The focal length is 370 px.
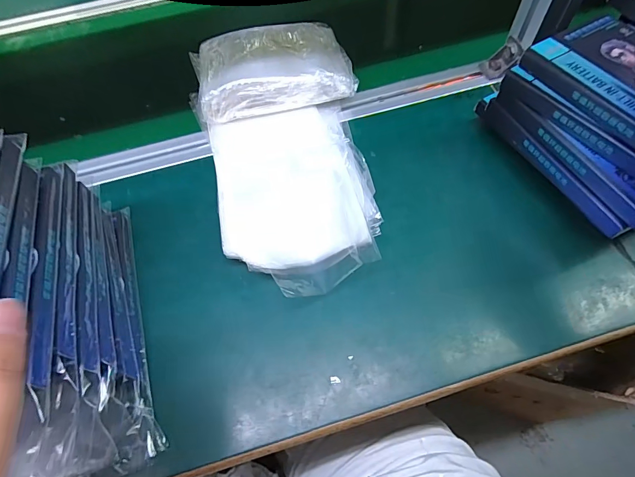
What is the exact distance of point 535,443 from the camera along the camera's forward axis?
0.893 m

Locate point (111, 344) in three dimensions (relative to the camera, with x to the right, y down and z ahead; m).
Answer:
(-0.153, 0.078, 0.277)

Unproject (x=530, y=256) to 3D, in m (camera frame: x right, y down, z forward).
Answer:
(0.191, 0.016, 0.336)

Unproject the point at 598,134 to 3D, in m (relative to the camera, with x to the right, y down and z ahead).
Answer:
(0.223, -0.082, 0.297)

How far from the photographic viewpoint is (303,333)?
31.8 cm

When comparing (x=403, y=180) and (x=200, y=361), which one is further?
(x=403, y=180)

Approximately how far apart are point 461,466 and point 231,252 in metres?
0.318

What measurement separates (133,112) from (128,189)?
199 mm

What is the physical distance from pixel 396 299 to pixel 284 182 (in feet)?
0.527

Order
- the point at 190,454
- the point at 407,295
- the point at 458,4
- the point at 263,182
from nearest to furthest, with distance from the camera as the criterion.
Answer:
the point at 190,454 → the point at 407,295 → the point at 263,182 → the point at 458,4

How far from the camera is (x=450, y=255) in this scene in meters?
0.344

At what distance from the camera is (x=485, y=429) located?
0.882m

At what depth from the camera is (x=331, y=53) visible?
16.91 inches

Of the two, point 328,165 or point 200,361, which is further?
point 328,165

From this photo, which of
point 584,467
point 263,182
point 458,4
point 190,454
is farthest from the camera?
point 584,467

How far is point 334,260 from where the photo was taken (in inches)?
12.95

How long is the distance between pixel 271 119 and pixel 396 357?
28.9 cm

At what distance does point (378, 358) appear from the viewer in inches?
11.90

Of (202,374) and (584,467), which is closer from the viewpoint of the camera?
(202,374)

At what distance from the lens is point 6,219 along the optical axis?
234 millimetres

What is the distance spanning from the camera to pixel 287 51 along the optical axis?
0.424 metres

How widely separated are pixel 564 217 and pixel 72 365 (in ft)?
1.348

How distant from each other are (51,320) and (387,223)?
0.907 feet
